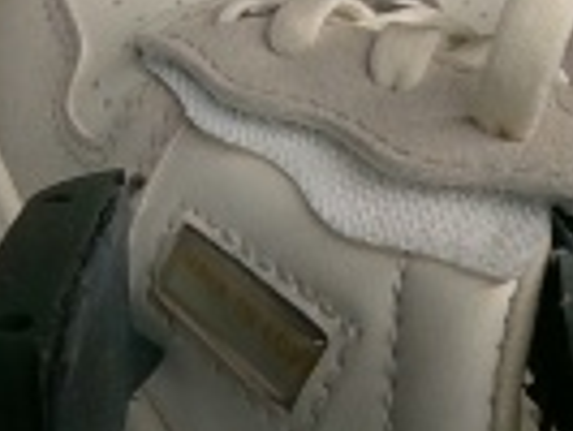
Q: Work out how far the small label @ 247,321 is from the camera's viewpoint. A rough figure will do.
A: Around 3 inches.
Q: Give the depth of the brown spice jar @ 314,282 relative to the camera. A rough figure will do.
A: Brown spice jar not visible.
